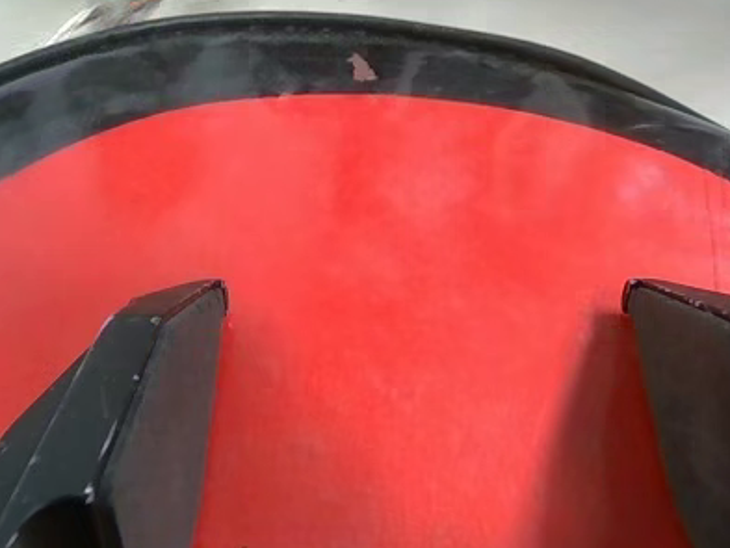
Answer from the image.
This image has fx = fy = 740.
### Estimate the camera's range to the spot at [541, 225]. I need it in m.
Close to 0.120m.

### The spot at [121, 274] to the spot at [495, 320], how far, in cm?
I get 6.0cm.

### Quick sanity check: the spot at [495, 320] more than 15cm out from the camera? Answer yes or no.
no

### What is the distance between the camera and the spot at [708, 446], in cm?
8.3cm from the camera.

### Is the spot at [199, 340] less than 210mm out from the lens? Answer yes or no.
yes

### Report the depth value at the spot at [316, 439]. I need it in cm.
Somewhere near 10.2cm.

